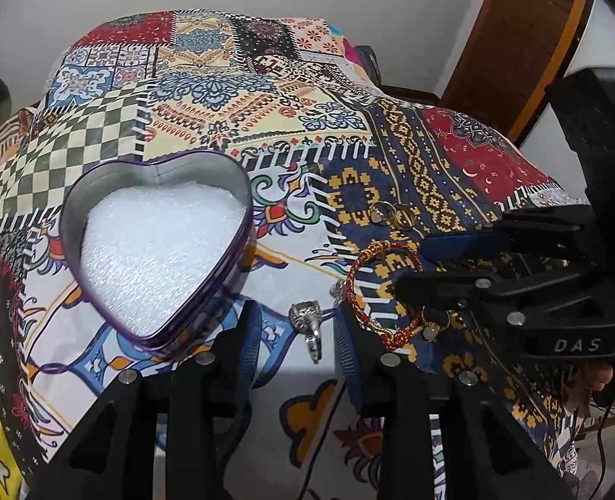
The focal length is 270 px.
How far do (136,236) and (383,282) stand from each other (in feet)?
0.42

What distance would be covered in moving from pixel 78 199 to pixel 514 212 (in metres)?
0.25

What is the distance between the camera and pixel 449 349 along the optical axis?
0.393 ft

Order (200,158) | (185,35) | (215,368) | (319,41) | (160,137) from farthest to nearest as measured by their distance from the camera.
(319,41)
(185,35)
(160,137)
(200,158)
(215,368)

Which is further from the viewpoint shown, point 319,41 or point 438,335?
point 319,41

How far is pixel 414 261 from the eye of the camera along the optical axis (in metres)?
0.15

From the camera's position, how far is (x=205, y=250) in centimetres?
10.5

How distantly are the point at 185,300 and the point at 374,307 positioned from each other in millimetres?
91

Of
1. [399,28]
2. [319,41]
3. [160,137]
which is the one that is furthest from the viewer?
[399,28]

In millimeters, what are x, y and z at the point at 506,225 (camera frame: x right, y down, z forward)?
(116, -13, 122)

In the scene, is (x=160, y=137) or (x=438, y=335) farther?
(x=160, y=137)

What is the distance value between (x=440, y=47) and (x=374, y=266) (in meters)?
2.13

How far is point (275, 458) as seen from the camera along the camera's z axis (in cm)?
7.9

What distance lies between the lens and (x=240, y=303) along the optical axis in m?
0.12

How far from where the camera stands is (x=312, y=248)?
0.485 feet

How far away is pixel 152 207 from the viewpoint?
0.369 ft

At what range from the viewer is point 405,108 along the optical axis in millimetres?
221

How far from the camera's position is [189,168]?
0.416ft

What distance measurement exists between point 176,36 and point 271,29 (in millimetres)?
222

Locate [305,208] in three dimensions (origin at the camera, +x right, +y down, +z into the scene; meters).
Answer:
(-0.001, -0.026, 0.161)

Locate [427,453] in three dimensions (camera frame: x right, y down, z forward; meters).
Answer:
(0.028, 0.047, 0.043)

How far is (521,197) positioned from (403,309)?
0.528 ft
